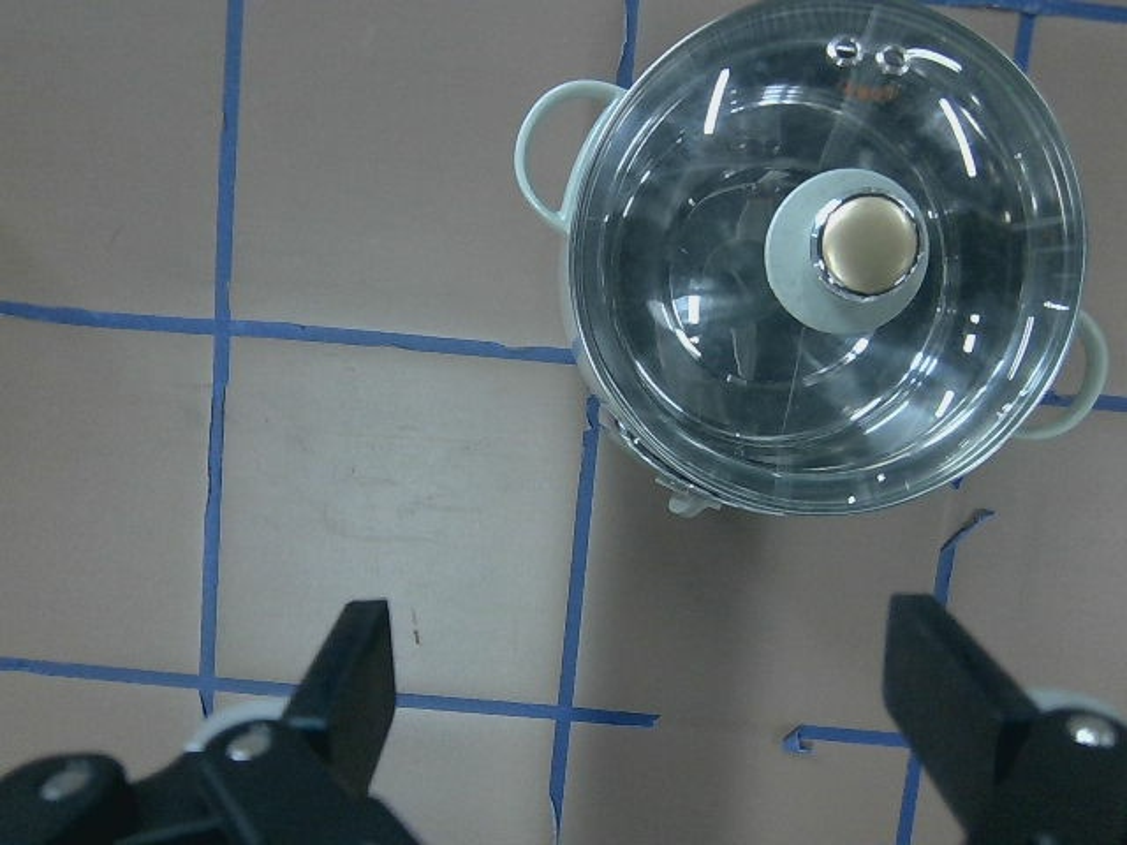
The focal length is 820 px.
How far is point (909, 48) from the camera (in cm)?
37.0
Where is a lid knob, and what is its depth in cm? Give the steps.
Location: (870, 238)
Opposite edges: (819, 245), (918, 245)
Apparent size = 918 - 819 = 99 px
Real size ≈ 3.8 cm
Distance from the camera = focal length * real size / apparent size = 820 * 3.8 / 99 = 31.5 cm
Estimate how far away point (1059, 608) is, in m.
0.539
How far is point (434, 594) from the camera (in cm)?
53.7
